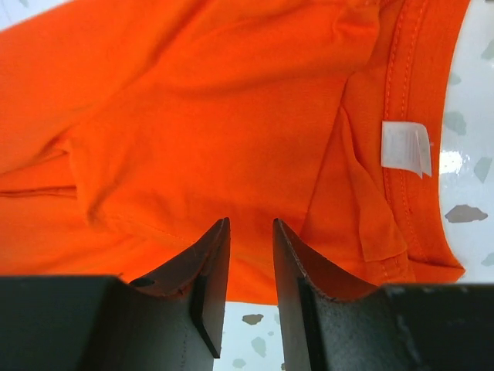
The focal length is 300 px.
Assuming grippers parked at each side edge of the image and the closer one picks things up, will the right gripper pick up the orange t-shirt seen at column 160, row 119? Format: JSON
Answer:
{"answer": "no"}
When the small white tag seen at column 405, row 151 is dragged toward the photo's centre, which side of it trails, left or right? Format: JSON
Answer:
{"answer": "right"}
